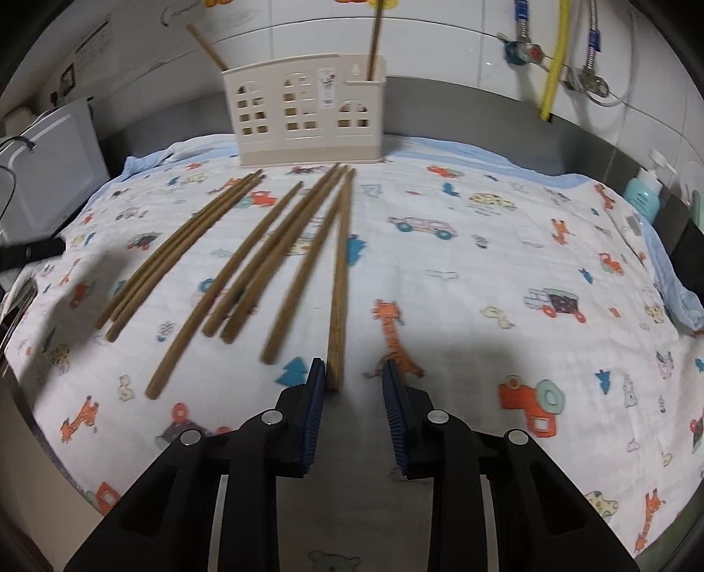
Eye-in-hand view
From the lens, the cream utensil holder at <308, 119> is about 26.2 cm away.
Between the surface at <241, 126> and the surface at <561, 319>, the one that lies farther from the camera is the surface at <241, 126>.
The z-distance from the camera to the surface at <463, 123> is 33.4 cm.
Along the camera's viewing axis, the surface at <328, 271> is 17.7 cm out.
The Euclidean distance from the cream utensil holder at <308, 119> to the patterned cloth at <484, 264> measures 24.9 cm.
